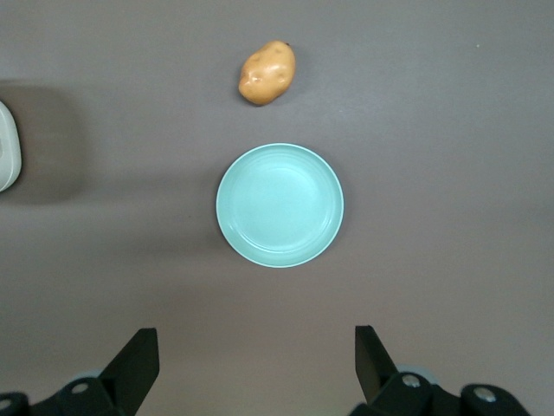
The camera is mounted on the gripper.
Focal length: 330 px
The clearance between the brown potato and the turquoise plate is 58mm.
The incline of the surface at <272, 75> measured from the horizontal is 11 deg.
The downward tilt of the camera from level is 78 deg.
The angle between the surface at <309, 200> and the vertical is 88 deg.
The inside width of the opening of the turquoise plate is 180mm.
